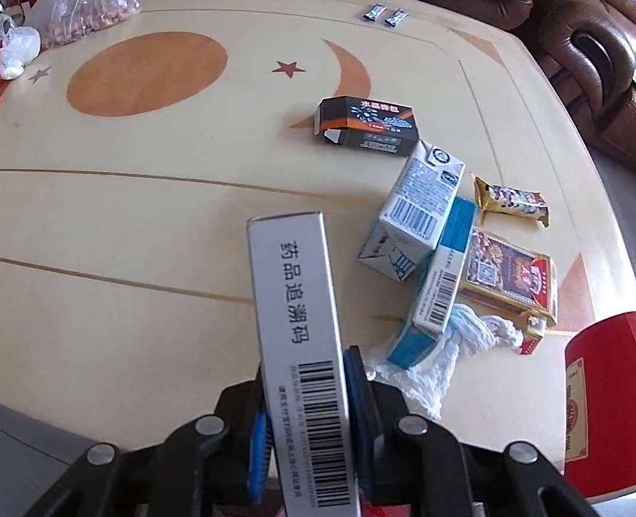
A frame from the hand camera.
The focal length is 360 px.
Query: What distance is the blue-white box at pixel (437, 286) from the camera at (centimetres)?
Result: It's roughly 19.8cm from the lens.
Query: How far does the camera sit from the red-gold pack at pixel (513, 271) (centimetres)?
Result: Its depth is about 26.6cm.
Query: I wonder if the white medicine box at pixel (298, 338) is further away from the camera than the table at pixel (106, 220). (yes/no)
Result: no
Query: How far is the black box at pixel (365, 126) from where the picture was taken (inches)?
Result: The camera is 12.2in from the black box at pixel (365, 126).
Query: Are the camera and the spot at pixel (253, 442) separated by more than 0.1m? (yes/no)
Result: no
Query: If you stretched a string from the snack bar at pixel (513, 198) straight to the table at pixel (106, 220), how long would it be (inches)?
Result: Around 14.1in, point to point.
